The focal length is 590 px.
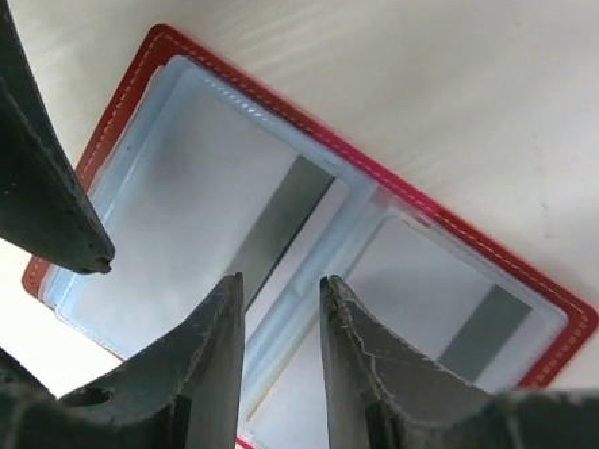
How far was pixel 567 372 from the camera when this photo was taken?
17.8 centimetres

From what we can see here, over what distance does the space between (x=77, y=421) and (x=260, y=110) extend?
0.475 feet

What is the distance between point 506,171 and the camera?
170 mm

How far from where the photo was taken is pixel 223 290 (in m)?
0.131

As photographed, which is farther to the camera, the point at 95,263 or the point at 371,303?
the point at 371,303

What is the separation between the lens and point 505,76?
166 millimetres

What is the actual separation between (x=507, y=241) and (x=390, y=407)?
119mm

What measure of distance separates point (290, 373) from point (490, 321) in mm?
64

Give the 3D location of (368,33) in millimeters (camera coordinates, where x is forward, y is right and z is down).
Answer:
(169, 20, -55)

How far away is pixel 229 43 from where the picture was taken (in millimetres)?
176

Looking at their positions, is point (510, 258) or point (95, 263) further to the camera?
point (510, 258)

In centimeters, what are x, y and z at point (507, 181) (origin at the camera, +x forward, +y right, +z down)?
(17.1, 6.1, -1.2)

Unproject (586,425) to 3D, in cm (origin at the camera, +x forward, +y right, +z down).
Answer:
(3.3, 1.6, 1.1)

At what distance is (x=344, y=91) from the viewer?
174 millimetres

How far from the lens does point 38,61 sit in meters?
0.187

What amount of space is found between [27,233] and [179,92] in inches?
2.43

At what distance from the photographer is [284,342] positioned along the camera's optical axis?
0.611 feet

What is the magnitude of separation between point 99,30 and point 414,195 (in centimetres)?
11.1

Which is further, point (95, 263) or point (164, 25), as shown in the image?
point (164, 25)

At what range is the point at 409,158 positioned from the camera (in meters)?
0.174

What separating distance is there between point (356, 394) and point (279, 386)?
114 mm
